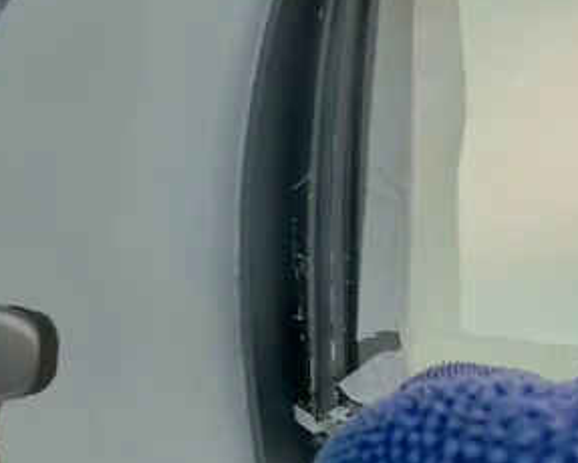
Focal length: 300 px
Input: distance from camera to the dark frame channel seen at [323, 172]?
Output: Looks like 230mm.
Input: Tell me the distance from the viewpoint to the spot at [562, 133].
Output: The depth is 137mm.
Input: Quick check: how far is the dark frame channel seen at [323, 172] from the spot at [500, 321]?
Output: About 159mm.
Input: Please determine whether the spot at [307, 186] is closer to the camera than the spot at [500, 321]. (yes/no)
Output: no
